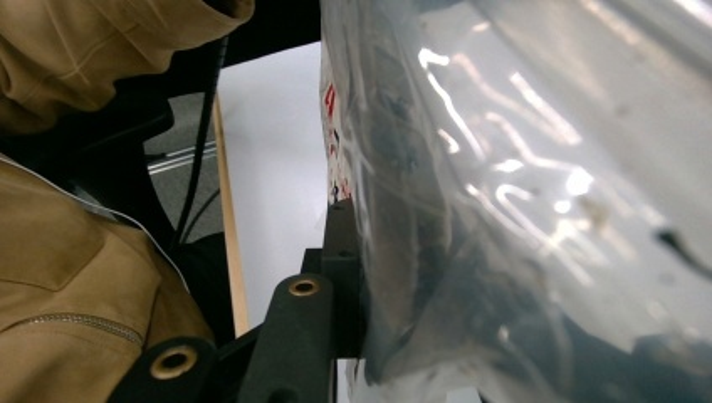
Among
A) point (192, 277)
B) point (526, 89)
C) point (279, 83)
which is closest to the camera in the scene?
point (526, 89)

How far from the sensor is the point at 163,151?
1.46 m

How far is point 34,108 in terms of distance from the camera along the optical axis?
349mm

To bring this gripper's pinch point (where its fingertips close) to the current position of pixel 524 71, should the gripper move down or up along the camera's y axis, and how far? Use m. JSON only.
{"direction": "up", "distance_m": 0.101}

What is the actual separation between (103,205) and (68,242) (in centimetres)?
16.6

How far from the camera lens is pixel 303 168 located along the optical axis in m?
0.38

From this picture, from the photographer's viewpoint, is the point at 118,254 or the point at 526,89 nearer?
the point at 526,89

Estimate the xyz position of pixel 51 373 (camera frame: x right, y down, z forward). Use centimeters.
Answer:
(-18.9, 10.7, 22.5)

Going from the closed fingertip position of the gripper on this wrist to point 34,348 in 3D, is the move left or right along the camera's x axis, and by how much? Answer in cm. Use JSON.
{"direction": "left", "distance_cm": 21.0}

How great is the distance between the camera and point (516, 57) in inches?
10.45

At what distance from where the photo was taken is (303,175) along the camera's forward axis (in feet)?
1.23

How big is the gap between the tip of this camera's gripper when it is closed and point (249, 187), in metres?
0.29

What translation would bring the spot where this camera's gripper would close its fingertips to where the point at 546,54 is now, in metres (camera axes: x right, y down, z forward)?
(0.130, -0.114, 0.152)

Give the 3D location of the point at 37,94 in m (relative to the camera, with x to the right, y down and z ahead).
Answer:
(-0.297, -0.100, 0.339)

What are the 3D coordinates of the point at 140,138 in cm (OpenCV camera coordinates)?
(-26.2, -7.7, 44.2)

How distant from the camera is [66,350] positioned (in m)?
0.23

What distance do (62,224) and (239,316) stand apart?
0.17 metres

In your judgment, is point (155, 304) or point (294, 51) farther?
point (294, 51)

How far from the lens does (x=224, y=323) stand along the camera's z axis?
383 millimetres

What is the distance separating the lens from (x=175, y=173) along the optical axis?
4.497 ft

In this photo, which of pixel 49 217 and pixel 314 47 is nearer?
pixel 49 217

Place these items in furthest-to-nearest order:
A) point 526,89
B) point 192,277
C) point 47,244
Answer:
point 192,277 → point 47,244 → point 526,89

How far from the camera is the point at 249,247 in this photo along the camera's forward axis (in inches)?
13.03

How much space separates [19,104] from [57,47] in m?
0.08

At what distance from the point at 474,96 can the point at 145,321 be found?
0.992 feet

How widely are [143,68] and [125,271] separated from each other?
0.19 meters

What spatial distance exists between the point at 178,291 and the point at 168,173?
3.772 ft
